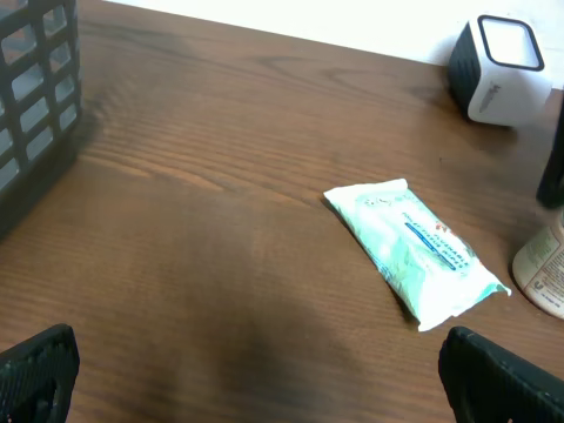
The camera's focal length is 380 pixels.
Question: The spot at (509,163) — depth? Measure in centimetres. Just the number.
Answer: 42.4

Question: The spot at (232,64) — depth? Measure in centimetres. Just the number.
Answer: 46.8

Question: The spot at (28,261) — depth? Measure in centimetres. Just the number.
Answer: 23.7

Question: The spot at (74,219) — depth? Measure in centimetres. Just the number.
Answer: 26.6

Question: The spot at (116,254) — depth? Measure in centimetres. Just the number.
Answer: 25.3

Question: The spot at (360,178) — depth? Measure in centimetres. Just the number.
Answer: 36.0

